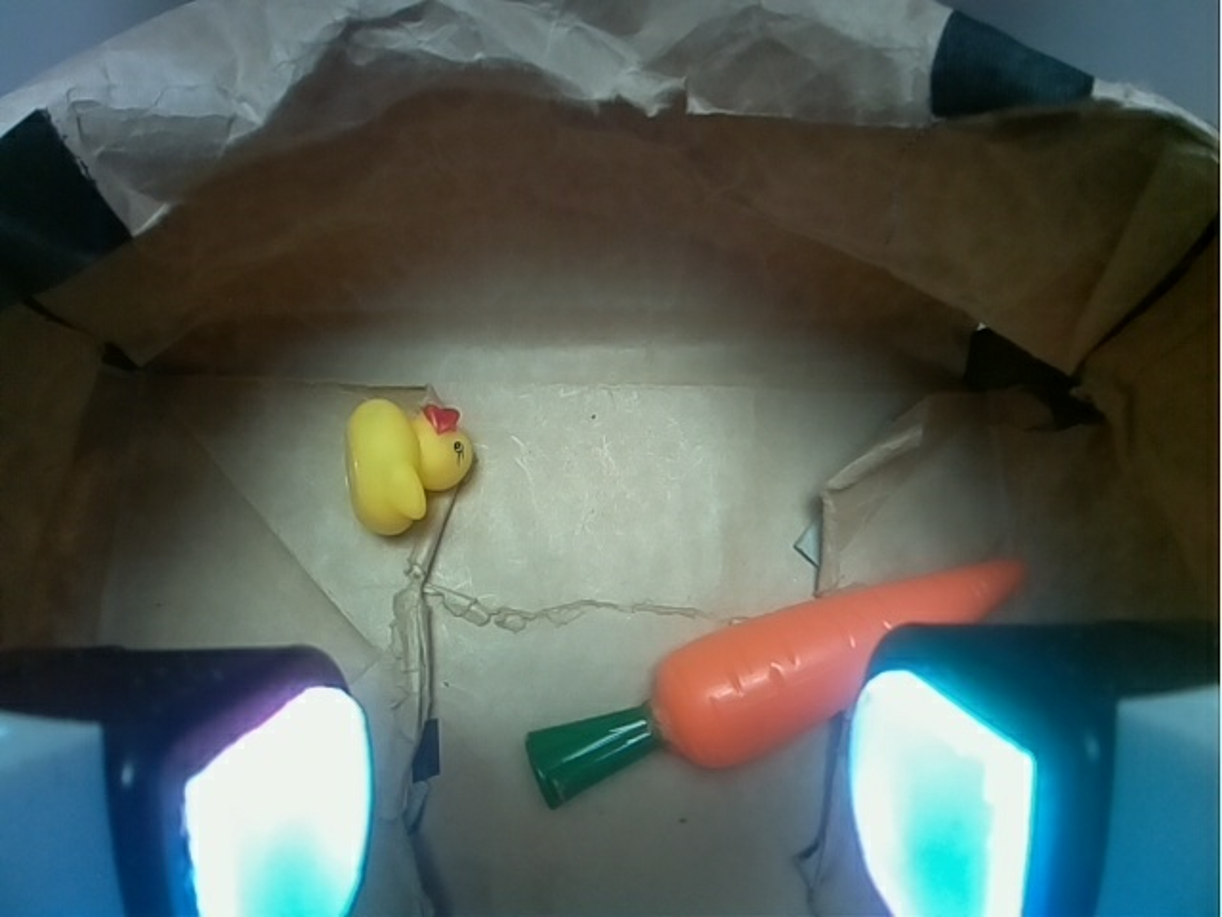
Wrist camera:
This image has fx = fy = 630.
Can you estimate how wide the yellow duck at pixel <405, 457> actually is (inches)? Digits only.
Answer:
1.1
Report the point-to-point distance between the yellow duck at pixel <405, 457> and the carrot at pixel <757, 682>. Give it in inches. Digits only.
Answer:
3.7
